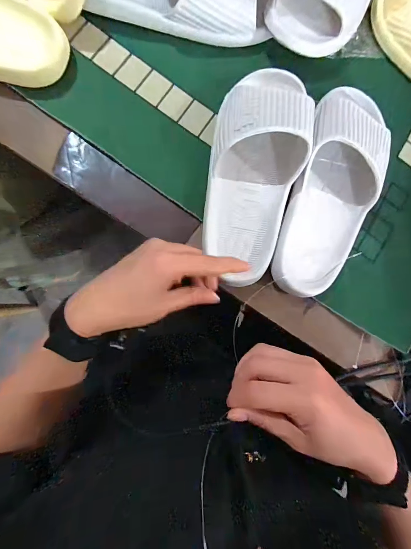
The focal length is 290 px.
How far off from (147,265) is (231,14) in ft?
1.063

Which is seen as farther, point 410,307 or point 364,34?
point 364,34

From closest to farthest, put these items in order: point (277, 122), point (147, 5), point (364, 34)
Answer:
point (277, 122) < point (147, 5) < point (364, 34)

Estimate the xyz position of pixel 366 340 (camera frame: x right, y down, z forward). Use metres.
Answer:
(0.204, 0.083, 0.365)

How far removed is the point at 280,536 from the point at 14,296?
0.892 meters

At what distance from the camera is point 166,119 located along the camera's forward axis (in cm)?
35.3

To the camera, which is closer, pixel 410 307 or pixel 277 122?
pixel 277 122

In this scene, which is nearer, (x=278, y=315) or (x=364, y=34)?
(x=278, y=315)

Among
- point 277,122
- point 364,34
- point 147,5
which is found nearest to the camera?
point 277,122

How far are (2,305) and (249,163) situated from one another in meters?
0.811

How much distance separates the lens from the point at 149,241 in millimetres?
267

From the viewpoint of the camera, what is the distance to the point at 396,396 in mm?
368

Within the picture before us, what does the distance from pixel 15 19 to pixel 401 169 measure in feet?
1.628

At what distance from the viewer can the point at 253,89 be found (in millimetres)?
326

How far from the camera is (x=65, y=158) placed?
0.332 m

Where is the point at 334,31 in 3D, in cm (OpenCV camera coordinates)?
(16.2, -30.5, 36.3)

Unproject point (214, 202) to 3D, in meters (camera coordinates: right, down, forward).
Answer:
(0.010, -0.083, 0.332)

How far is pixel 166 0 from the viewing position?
13.63 inches

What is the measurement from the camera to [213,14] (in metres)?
0.336

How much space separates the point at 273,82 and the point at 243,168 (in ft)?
0.335

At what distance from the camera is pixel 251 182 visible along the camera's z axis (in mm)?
341

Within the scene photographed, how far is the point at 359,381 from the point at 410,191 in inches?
10.38

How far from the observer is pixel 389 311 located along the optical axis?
1.194 ft
